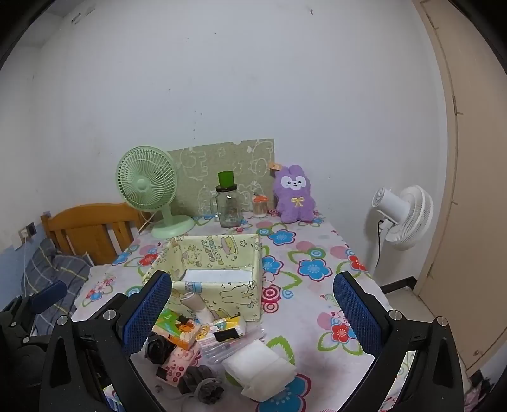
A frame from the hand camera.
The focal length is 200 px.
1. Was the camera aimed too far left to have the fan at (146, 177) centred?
no
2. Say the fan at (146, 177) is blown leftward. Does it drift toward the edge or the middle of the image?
the edge
